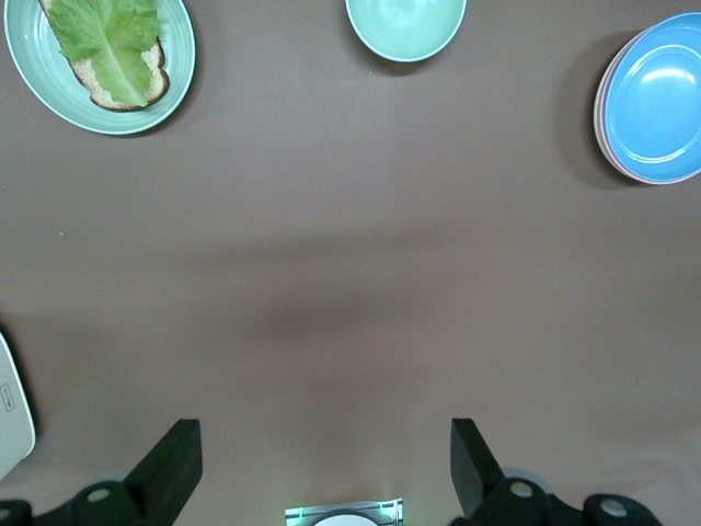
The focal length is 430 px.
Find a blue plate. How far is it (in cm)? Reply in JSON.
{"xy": [661, 96], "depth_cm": 55.1}
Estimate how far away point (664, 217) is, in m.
0.607
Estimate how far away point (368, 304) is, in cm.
60.2
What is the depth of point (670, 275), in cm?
63.1
